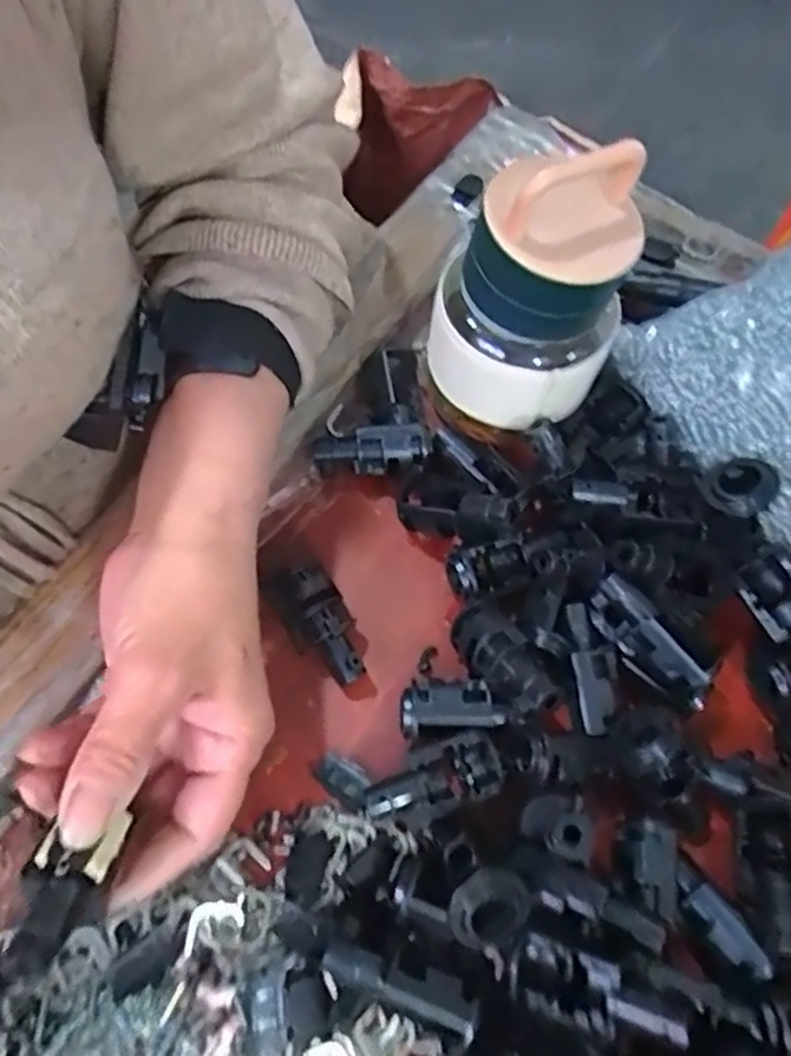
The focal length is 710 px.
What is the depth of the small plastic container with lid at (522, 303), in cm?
29.0
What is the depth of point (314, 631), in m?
0.28
